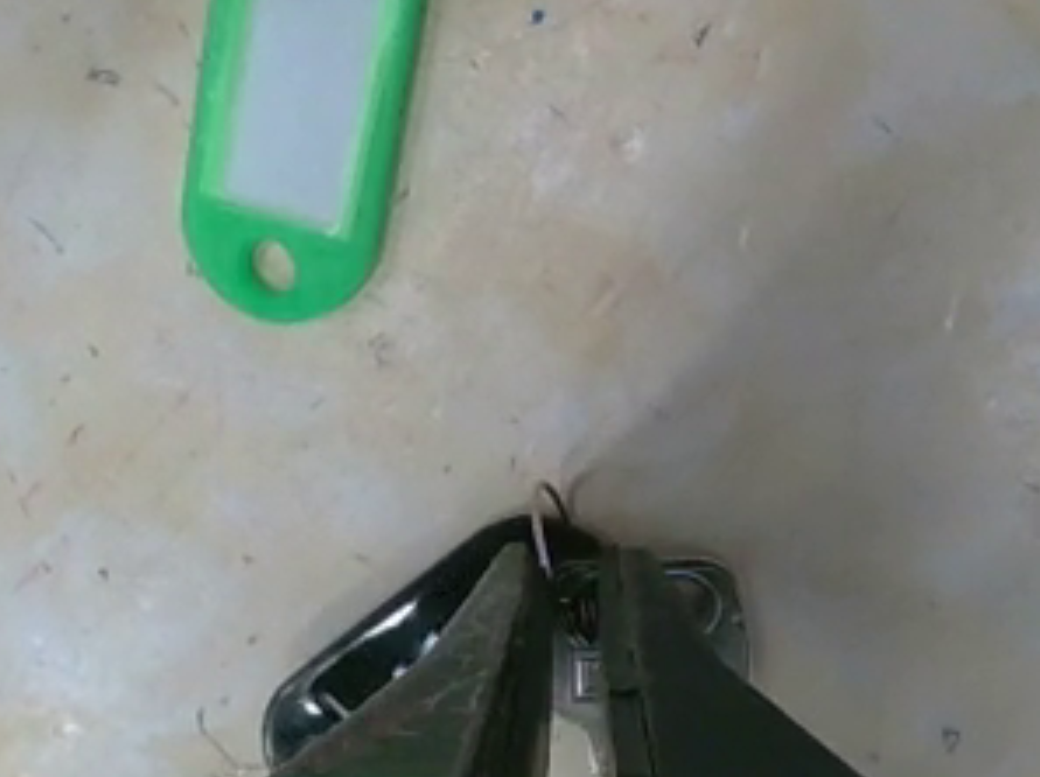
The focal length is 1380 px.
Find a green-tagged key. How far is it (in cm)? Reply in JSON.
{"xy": [309, 61], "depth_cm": 14.1}
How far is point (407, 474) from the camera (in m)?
0.155
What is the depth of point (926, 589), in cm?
14.9
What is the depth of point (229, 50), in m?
0.142
